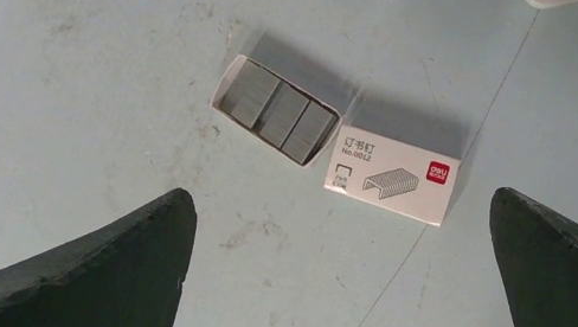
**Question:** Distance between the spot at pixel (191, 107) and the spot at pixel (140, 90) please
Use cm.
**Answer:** Roughly 3.0cm.

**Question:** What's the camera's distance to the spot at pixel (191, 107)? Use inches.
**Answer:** It's roughly 10.4in from the lens.

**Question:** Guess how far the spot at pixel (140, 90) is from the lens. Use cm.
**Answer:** I'd estimate 27.2cm.

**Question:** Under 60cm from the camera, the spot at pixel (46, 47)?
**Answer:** yes

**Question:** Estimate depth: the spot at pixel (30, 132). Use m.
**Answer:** The camera is 0.294m from the spot at pixel (30, 132).

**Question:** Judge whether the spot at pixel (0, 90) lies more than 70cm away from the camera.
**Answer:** no

